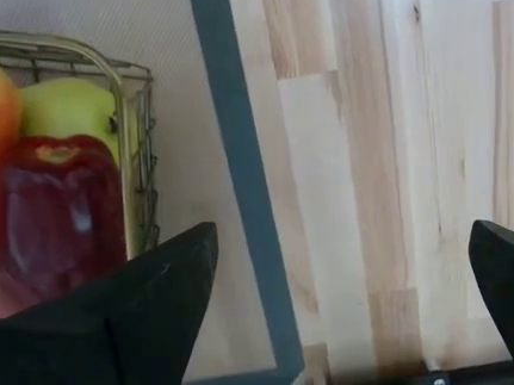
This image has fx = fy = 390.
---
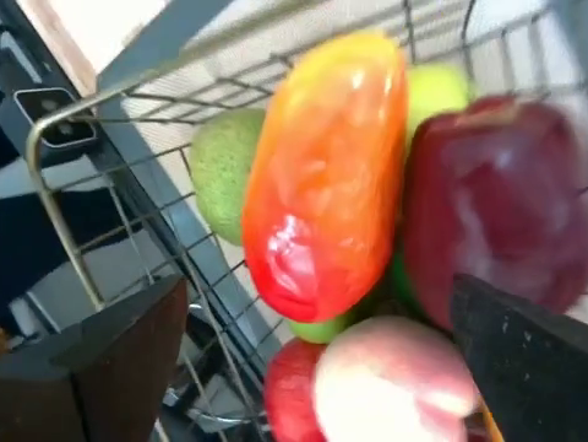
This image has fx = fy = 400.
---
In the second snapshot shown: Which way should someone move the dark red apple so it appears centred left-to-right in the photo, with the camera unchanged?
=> left
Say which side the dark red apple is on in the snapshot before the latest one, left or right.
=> left
